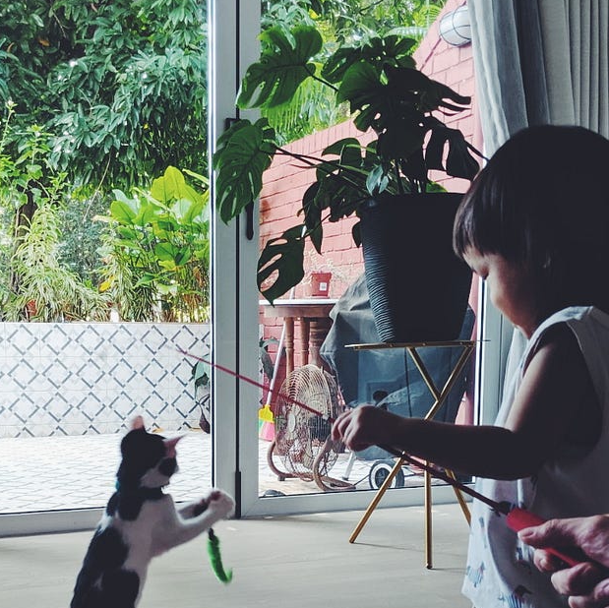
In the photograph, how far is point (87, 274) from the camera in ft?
9.73

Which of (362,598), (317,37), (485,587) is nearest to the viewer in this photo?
(485,587)

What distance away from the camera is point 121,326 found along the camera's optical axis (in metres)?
3.03

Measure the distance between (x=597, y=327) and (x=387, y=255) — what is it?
1606 mm

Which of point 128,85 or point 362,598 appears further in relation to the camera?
point 128,85

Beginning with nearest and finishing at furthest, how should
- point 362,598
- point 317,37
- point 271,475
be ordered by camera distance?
1. point 362,598
2. point 317,37
3. point 271,475

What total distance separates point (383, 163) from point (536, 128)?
156 centimetres

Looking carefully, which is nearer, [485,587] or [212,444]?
[485,587]

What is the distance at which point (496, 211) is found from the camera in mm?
1028

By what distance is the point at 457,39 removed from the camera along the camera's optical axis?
3.28 metres

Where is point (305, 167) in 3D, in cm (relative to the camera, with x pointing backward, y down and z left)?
(-290, -42, 0)

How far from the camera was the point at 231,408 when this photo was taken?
307 centimetres

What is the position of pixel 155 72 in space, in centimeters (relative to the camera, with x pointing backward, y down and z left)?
(-302, -76, 49)

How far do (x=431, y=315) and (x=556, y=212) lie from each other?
1.57 meters

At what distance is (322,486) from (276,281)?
84 centimetres

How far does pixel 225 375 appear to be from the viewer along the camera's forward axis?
301 centimetres

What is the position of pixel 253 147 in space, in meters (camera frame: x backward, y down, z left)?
(-2.70, -0.46, 0.15)

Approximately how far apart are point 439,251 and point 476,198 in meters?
1.49

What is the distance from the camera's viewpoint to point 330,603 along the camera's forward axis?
7.18ft

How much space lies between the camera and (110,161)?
2.98 metres

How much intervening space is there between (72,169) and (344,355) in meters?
1.11

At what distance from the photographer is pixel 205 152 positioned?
10.1ft
